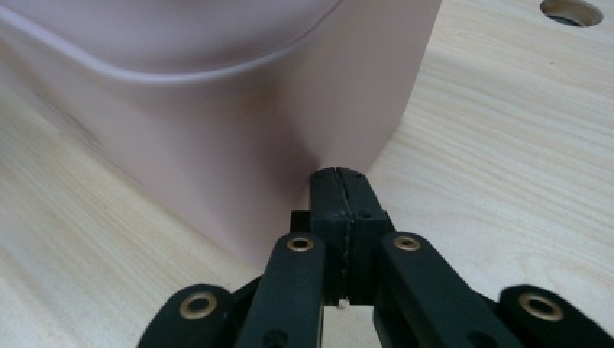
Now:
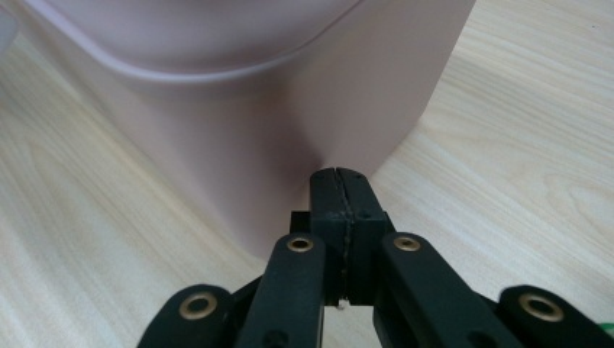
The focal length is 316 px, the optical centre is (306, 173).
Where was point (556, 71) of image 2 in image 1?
[520, 119]
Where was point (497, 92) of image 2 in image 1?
[458, 150]
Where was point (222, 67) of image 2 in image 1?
moved
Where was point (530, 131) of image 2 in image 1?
[499, 198]
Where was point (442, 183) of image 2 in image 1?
hidden
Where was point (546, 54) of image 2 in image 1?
[507, 99]
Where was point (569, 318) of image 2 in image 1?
on the gripper
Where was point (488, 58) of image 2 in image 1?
[445, 110]
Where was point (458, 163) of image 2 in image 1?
hidden
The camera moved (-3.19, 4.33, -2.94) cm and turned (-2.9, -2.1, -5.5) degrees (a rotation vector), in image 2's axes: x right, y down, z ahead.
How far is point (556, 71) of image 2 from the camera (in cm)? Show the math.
In image 1: (520, 119)
Lens distortion: small
Without the rotation = (520, 119) rotated by (2.9, 2.1, 5.5) degrees = (544, 123)
Shift in y = 123 - 71 = 52 px
Pixels from centre = 123 - 173 = -50 px
Depth = (focal length * move down - pixels from centre * move ahead) / shift = (316 * 4.33 - (-50) * (-2.94)) / 52 = (1368.28 - 147) / 52 = 1221.28 / 52 = 23.5 cm
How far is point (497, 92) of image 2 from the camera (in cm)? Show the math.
In image 1: (458, 150)
Lens distortion: small
Without the rotation = (458, 150) rotated by (2.9, 2.1, 5.5) degrees = (475, 149)
Shift in y = 149 - 92 = 57 px
Pixels from centre = 149 - 173 = -24 px
Depth = (focal length * move down - pixels from centre * move ahead) / shift = (316 * 4.33 - (-24) * (-2.94)) / 57 = (1368.28 - 70.56) / 57 = 1297.72 / 57 = 22.8 cm
